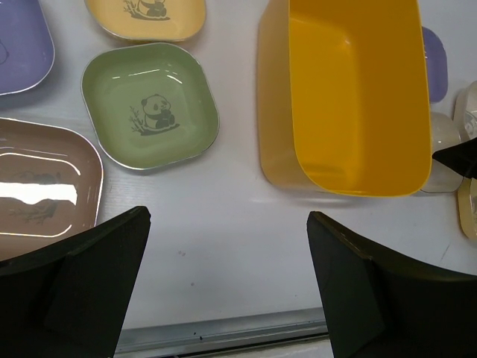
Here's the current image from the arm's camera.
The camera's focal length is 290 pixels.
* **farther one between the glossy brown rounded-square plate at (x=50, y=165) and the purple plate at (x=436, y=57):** the purple plate
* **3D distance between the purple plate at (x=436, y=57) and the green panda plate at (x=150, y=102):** 0.54 m
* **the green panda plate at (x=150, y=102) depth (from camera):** 0.37 m
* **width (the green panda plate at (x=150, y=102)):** 0.14 m
